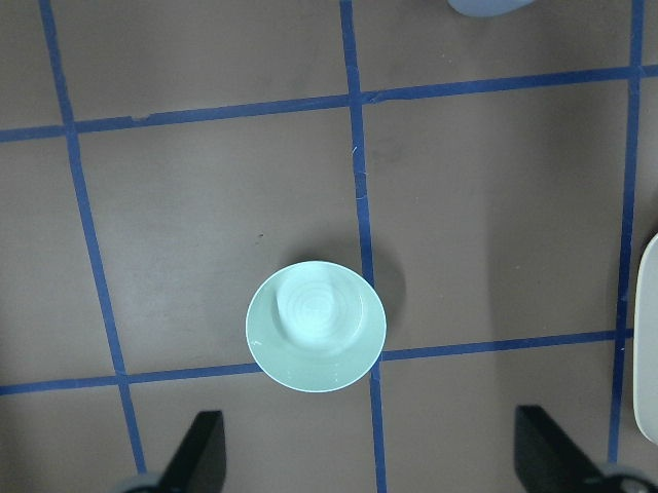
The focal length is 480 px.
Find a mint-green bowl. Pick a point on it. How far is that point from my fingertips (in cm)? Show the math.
Where the fingertips would meet: at (366, 418), depth ~ 16.0 cm
Mint-green bowl: at (315, 325), depth ~ 45.0 cm
Ahead = object depth - fingertip depth = 45.0 - 16.0 = 29.0 cm
Right of the fingertips ~ -2.7 cm
Down from the fingertips ~ 1.6 cm
Straight-line distance = sqrt(ahead**2 + right**2 + down**2) = sqrt(29.0**2 + (-2.7)**2 + 1.6**2) = 29.2 cm
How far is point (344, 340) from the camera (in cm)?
45.3
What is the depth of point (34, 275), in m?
0.438
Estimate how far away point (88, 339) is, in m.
0.454
